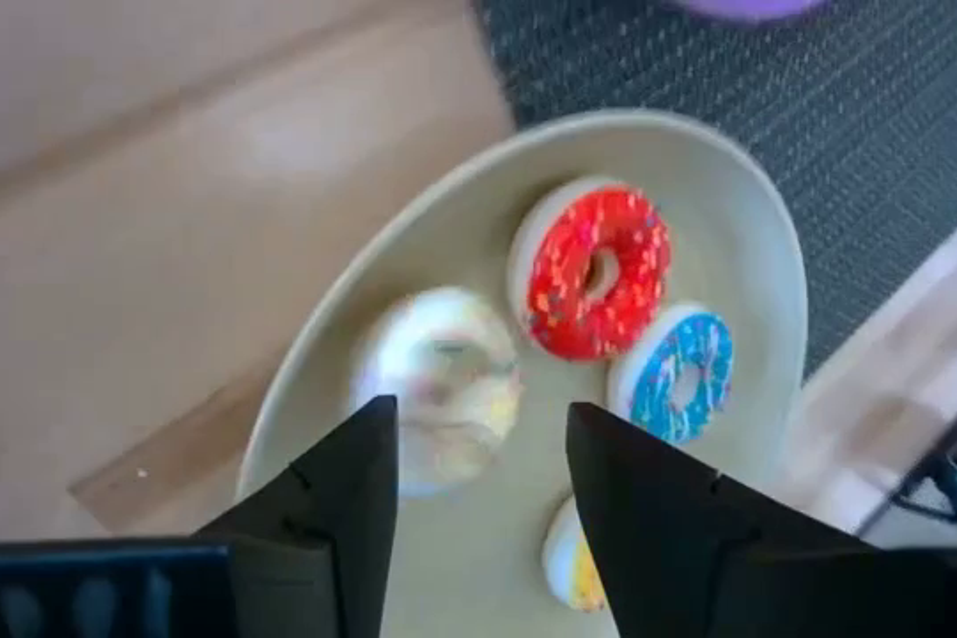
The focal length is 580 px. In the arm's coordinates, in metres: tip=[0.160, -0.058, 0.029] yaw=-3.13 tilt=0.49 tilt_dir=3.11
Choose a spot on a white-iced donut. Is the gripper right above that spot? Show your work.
White-iced donut: pixel (436, 357)
Where the gripper would land: (443, 384)
Gap right in the image ≈ -0.001 m
Gap up in the image ≈ 0.006 m
Image right, in the arm's axes = (cos(yaw), sin(yaw)) = (cos(-3.13), sin(-3.13)) = (-1.000, -0.012)
Image up, in the arm's axes = (-sin(yaw), cos(yaw)) = (0.012, -1.000)
Move = gap right × image right + gap up × image up = -0.001 × (-1.000, -0.012) + 0.006 × (0.012, -1.000) = (0.001, -0.006) m
Target = tip + move = (0.160, -0.058) + (0.001, -0.006) = (0.161, -0.064) m
Distance to move = √(0.001² + (-0.006)²) = 0.006 m
Lined up (within 0.02 m)? 0.006 < 0.02, so yes
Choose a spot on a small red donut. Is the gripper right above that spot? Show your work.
Small red donut: pixel (598, 316)
Where the gripper would land: (443, 384)
Gap right in the image ≈ 0.045 m
Gap up in the image ≈ 0.007 m
Image right, in the arm's axes = (cos(yaw), sin(yaw)) = (cos(-3.13), sin(-3.13)) = (-1.000, -0.012)
Image up, in the arm's axes = (-sin(yaw), cos(yaw)) = (0.012, -1.000)
Move = gap right × image right + gap up × image up = 0.045 × (-1.000, -0.012) + 0.007 × (0.012, -1.000) = (-0.045, -0.008) m
Target = tip + move = (0.160, -0.058) + (-0.045, -0.008) = (0.115, -0.066) m
Distance to move = √((-0.045)² + (-0.008)²) = 0.046 m
Lined up (within 0.02 m)? 0.046 ≥ 0.02, so no
